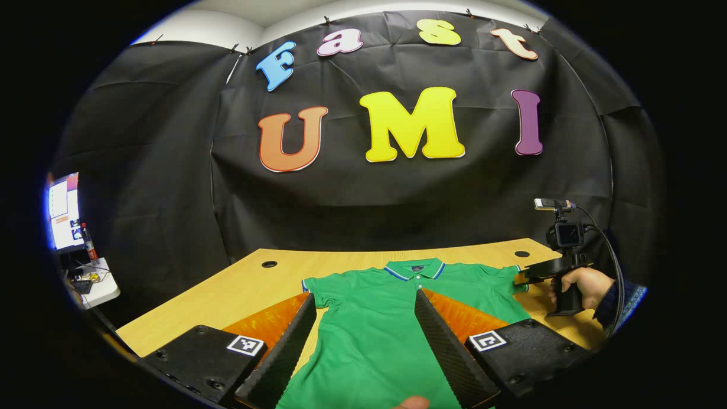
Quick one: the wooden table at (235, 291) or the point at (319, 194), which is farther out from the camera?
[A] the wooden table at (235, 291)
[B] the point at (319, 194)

[B]

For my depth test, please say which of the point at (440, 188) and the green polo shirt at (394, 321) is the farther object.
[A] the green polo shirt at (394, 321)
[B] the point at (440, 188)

[B]

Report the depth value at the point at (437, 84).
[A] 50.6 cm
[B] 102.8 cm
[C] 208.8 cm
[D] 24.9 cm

[A]

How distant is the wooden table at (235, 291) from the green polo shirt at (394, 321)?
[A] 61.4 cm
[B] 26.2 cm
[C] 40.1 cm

[C]

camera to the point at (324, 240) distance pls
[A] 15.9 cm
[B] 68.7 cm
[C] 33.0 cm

[B]

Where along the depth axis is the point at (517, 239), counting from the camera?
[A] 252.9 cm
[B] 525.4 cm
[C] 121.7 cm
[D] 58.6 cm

[D]

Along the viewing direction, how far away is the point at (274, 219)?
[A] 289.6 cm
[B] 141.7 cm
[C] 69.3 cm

[C]

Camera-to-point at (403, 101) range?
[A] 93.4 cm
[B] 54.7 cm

[B]

